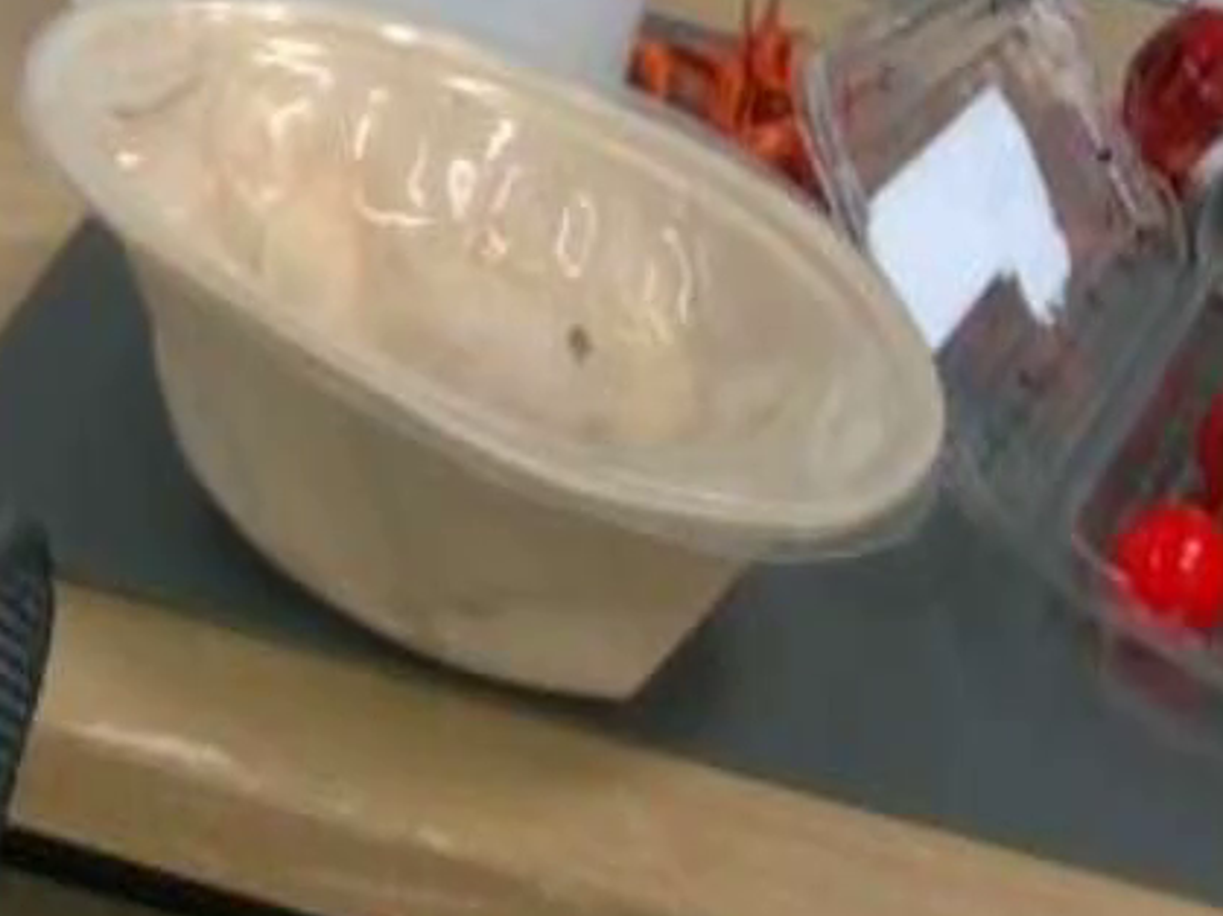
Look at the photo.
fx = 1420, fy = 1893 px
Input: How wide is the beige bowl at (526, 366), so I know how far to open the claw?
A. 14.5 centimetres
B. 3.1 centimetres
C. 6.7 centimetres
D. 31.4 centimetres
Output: A. 14.5 centimetres
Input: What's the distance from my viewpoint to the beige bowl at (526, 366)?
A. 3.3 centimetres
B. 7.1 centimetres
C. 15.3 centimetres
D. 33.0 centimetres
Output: D. 33.0 centimetres
